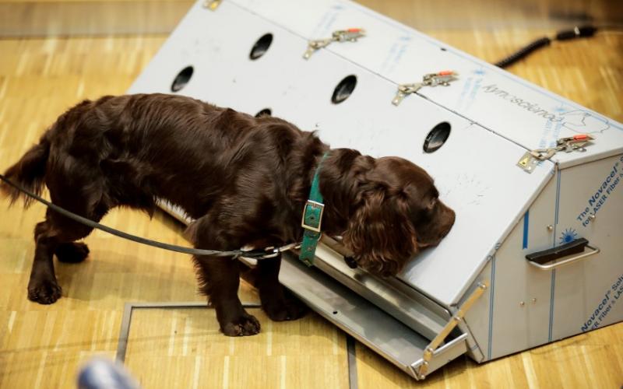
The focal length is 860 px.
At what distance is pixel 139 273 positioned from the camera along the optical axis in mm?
3588

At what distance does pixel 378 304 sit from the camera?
316 centimetres

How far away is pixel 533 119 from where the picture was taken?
311 cm

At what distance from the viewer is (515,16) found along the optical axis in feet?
18.2

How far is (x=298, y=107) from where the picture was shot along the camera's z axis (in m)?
3.59

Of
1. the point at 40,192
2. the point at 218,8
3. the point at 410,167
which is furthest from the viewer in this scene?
the point at 218,8

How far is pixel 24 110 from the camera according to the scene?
4688 mm

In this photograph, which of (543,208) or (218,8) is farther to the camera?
(218,8)

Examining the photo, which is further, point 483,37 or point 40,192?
point 483,37

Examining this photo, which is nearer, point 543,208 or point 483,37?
point 543,208

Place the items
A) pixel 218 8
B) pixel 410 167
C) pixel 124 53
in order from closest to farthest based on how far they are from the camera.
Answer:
1. pixel 410 167
2. pixel 218 8
3. pixel 124 53

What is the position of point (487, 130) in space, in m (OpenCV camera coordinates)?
(0.63, -0.23, 3.08)

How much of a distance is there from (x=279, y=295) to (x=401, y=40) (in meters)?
1.22

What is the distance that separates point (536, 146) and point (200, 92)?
1.62 meters

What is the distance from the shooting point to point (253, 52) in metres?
3.91

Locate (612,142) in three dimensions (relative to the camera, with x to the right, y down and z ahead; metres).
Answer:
(1.05, -0.18, 2.98)

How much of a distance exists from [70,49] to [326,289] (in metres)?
2.87

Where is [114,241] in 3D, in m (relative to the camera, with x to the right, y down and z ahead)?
(-0.87, 0.21, 3.78)

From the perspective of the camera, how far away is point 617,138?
118 inches

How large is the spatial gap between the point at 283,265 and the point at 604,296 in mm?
1245

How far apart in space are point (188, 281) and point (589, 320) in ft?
5.22

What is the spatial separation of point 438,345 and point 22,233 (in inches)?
77.0

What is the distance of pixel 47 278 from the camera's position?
339 cm
